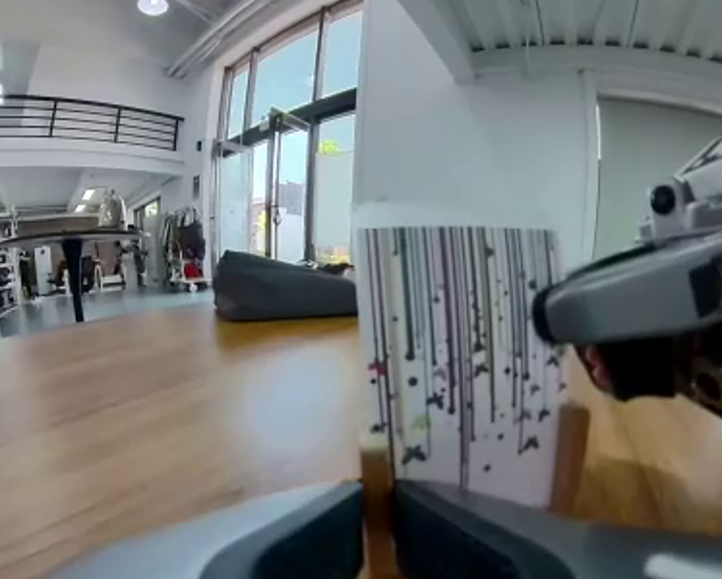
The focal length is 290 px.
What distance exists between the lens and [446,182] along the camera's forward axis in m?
2.656

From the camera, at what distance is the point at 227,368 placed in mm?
304

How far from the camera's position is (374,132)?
118.19 inches

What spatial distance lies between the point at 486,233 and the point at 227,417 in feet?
0.716

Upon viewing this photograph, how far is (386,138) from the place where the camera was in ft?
9.634

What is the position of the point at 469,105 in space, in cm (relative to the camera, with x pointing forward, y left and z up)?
(247.3, -98.1, 174.1)

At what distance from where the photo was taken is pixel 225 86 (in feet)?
15.849

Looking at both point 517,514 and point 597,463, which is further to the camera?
point 597,463

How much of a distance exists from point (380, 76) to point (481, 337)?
3.650 metres

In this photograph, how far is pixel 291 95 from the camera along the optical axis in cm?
404.5

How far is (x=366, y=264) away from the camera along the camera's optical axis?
0.377ft

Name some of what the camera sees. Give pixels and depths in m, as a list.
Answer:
- wooden holder (376, 490): 0.096 m

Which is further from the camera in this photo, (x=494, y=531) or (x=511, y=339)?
(x=511, y=339)

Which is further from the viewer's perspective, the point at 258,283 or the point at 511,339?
the point at 258,283

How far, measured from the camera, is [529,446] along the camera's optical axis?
106 mm

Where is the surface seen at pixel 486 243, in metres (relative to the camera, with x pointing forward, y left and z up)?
(0.112, -0.050, 0.019)

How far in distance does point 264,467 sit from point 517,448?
0.464 ft

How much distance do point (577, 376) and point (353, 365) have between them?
286 mm
